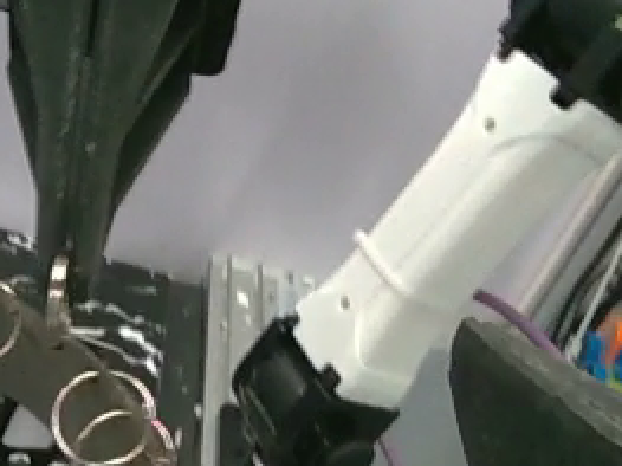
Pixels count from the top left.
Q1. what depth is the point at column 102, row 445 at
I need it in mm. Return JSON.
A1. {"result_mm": 207}

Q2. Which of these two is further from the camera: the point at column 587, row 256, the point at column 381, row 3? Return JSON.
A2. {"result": "point at column 587, row 256"}

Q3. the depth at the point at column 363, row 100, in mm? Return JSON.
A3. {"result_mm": 762}

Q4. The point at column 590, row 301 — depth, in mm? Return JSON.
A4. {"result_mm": 840}

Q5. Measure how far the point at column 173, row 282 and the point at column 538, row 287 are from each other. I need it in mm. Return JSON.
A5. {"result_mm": 327}

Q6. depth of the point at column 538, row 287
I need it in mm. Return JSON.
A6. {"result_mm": 863}

